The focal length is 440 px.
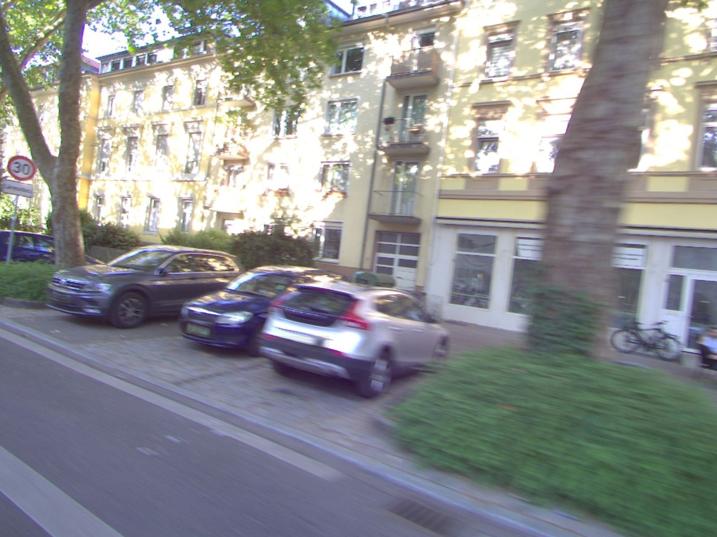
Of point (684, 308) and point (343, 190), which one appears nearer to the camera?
point (684, 308)

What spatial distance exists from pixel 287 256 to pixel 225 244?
3.05m

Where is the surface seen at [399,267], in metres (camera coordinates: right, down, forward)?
(1.79, -0.03, 18.92)

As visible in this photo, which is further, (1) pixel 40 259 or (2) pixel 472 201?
(2) pixel 472 201

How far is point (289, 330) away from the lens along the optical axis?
5914 millimetres

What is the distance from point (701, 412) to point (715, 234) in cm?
1187

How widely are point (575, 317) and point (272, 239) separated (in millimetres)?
13008

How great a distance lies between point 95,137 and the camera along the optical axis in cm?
3195

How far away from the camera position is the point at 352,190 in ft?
66.2

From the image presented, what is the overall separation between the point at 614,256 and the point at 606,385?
168cm

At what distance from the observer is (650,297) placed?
13.8 meters

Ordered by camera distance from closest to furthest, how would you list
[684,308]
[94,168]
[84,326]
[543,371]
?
[543,371]
[84,326]
[684,308]
[94,168]

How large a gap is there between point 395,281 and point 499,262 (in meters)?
4.50

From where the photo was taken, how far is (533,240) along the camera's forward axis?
1592 cm

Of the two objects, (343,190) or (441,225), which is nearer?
(441,225)

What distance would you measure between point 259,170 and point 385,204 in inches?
313

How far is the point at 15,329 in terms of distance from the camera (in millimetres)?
7735

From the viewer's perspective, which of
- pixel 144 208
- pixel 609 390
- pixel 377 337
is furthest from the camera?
pixel 144 208

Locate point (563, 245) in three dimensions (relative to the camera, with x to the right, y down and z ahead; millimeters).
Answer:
(2397, -256, 5125)

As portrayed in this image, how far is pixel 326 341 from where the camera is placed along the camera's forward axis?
18.4 feet

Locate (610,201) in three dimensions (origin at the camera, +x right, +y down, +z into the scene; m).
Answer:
(2.77, -0.71, 4.84)

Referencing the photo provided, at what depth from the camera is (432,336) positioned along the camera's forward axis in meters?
7.69

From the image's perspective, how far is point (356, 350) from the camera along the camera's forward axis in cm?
556
